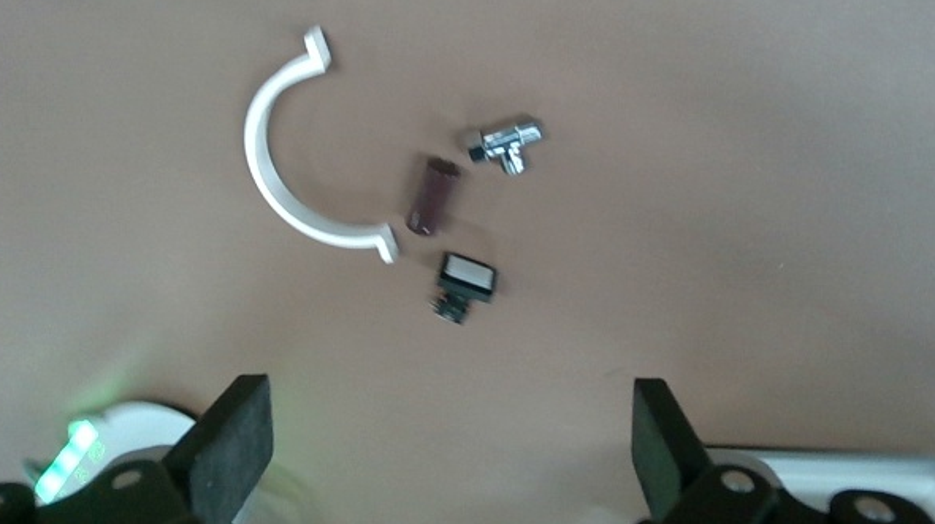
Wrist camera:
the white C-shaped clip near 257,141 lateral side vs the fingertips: left
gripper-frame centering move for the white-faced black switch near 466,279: left by 1 cm, down by 6 cm
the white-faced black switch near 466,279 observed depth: 53 cm
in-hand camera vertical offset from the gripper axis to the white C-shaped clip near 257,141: up by 6 cm
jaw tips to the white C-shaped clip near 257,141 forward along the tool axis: 34 cm
